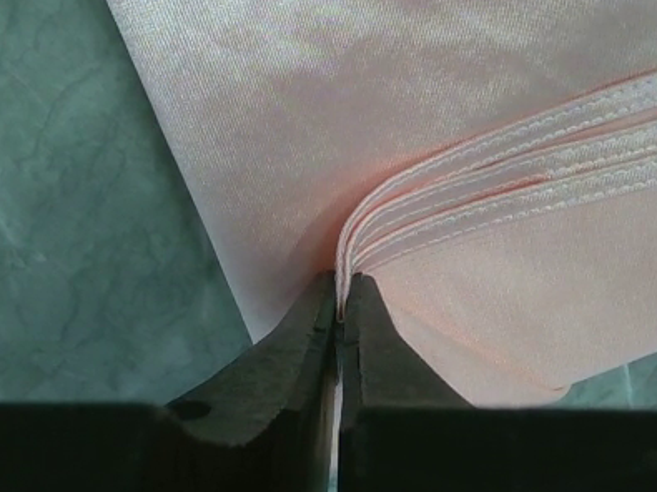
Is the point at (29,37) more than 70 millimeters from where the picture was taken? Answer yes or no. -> yes
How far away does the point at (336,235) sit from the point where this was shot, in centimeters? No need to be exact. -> 16 centimeters
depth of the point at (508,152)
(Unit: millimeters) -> 153 millimeters
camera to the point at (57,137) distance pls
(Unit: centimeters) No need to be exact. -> 14 centimeters
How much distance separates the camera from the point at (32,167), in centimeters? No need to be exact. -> 14 centimeters
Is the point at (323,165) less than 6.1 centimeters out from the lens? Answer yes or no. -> no
